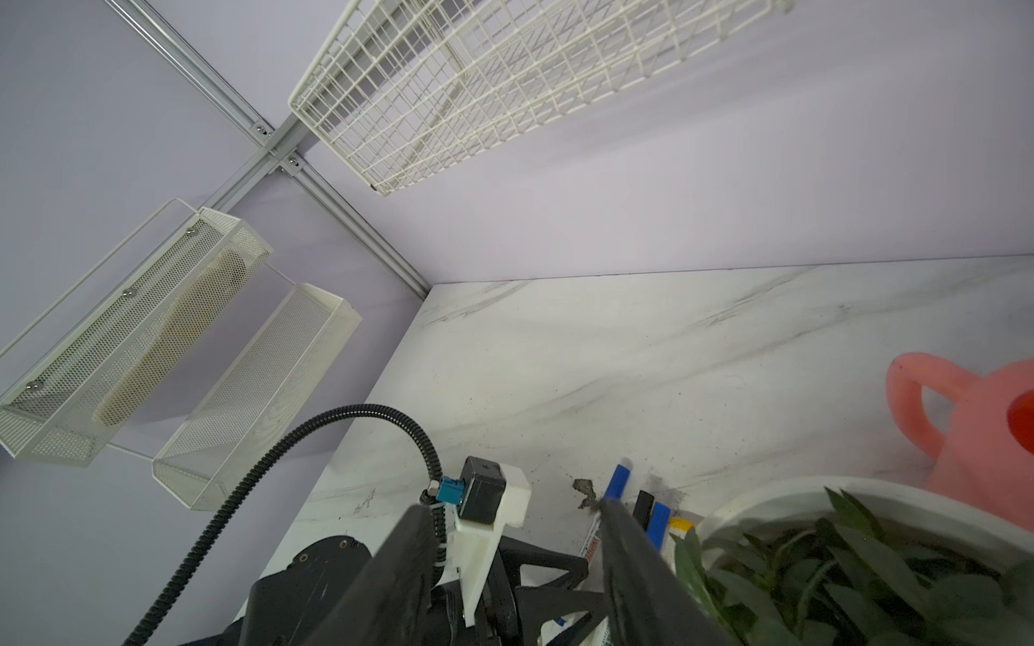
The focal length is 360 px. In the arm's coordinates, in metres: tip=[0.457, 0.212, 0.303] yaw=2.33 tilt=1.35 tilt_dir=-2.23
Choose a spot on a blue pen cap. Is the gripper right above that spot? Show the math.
Blue pen cap: at (619, 478)
Spot straight below the gripper: below the picture
Error right in the picture ≈ -0.044 m
Error up in the picture ≈ 0.123 m
Picture right, in the arm's axes = (cos(yaw), sin(yaw)) = (cos(2.33), sin(2.33)) = (-0.688, 0.725)
Picture up, in the arm's axes = (-sin(yaw), cos(yaw)) = (-0.725, -0.688)
Move = error right × picture right + error up × picture up = -0.044 × (-0.688, 0.725) + 0.123 × (-0.725, -0.688) = (-0.059, -0.117) m
Target = tip + move = (0.457, 0.212) + (-0.059, -0.117) = (0.398, 0.095) m
Distance to move = √((-0.059)² + (-0.117)²) = 0.131 m
Lined up (within 0.02 m)? 0.131 ≥ 0.02, so no
